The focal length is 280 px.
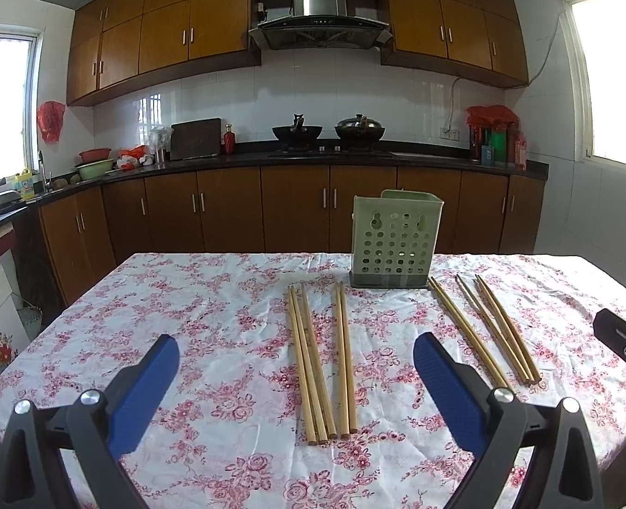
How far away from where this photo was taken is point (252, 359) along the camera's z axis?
0.290 metres

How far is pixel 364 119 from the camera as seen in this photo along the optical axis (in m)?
1.572

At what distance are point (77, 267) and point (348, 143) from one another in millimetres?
1885

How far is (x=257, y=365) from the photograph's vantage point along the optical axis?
11.03 inches

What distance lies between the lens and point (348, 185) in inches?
60.09

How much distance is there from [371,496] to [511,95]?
104.53 inches

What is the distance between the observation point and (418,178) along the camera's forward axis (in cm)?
150.4

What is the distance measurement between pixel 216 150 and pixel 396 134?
1349 mm

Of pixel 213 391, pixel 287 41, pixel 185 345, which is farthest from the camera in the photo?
pixel 287 41

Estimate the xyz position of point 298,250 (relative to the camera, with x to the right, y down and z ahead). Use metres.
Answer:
(-0.084, -0.022, 1.675)

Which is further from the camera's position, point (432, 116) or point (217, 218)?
point (432, 116)

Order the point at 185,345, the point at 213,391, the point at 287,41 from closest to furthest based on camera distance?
the point at 213,391 < the point at 185,345 < the point at 287,41

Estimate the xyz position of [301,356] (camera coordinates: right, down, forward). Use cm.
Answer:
(-1.2, 10.9, 29.2)

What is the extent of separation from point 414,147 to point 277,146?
3.361ft

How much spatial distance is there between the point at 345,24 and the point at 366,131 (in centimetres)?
70.7

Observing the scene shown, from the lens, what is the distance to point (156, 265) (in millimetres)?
507

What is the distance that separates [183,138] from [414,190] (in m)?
1.684

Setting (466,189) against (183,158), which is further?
(183,158)

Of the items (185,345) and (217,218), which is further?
(217,218)

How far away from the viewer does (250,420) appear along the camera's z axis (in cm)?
21.3

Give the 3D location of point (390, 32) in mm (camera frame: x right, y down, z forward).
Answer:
(525, -1447, 1378)

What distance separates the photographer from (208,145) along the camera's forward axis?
1.893 meters

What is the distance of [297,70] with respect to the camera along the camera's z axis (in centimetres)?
176.6
